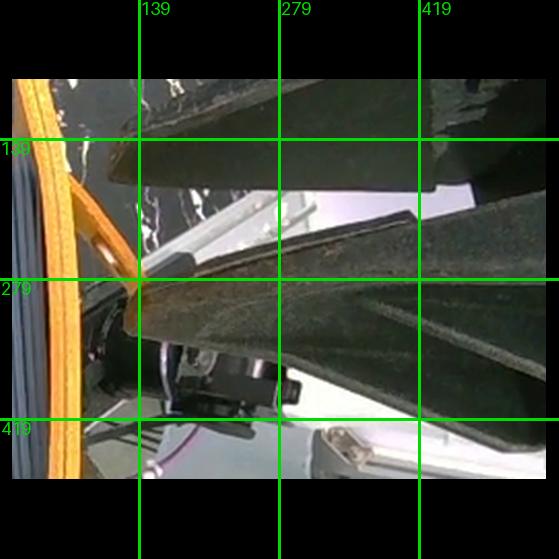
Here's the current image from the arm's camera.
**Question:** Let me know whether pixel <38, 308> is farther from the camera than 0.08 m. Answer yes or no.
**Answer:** yes

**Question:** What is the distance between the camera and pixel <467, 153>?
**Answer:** Pixel <467, 153> appears at a camera distance of 0.183 m.

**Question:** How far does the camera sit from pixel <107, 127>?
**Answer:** Pixel <107, 127> is at a depth of 0.598 m.

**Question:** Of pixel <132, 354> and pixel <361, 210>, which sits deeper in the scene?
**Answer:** Comparing how far pixel <132, 354> and pixel <361, 210> are from the camera, the farther is pixel <361, 210>.

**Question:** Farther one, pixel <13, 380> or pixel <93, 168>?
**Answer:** Comparing pixel <93, 168> and pixel <13, 380>, the more distant object is pixel <93, 168>.

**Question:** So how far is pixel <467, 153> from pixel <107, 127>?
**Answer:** distance from pixel <467, 153> to pixel <107, 127> is roughly 0.448 m

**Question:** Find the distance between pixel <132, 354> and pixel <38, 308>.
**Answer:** The vector from pixel <132, 354> to pixel <38, 308> has a length of 0.478 m.

